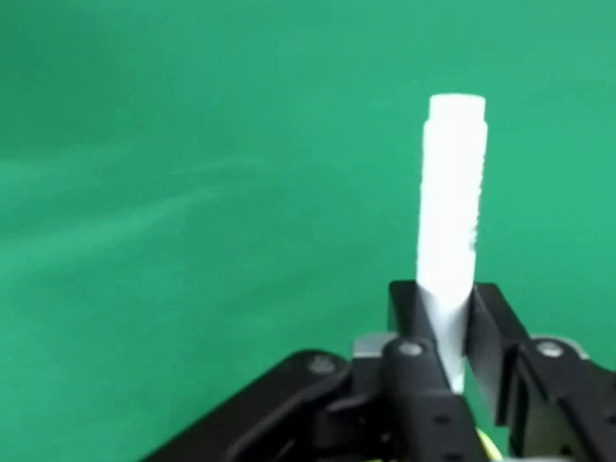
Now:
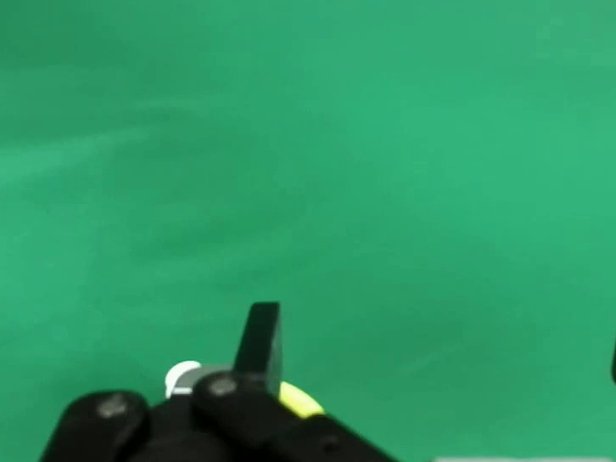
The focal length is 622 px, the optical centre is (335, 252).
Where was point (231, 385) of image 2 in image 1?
on the gripper
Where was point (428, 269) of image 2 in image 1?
[514, 297]
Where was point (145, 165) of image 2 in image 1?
[222, 222]
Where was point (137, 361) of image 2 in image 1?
hidden
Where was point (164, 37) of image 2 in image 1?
[224, 101]
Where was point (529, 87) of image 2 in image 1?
[580, 108]
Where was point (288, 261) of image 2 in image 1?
[374, 302]
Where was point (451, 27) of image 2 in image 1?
[493, 61]
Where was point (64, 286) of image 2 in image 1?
[160, 348]
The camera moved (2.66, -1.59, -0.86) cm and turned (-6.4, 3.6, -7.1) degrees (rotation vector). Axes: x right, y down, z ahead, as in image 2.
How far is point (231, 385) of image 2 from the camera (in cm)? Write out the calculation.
Same point in image 1: it moves with the camera, so can't triangulate
Depth by eye ≈ 11.5 cm
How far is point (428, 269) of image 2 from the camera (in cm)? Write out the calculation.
Same point in image 1: (514, 297)
Lens distortion: small
Corrected for the turn = (514, 297) rotated by (6.4, -3.6, 7.1) degrees = (469, 246)
Parallax in x = 469 − 428 = 41 px
Pixels from centre = 469 − 335 = 134 px
Depth = (focal length × move right − pixels from centre × move ahead) / parallax = (622 × 2.66 − 134 × (-0.86)) / 41 = (1654.52 − (-115.24)) / 41 = 1769.76 / 41 = 43.2 cm
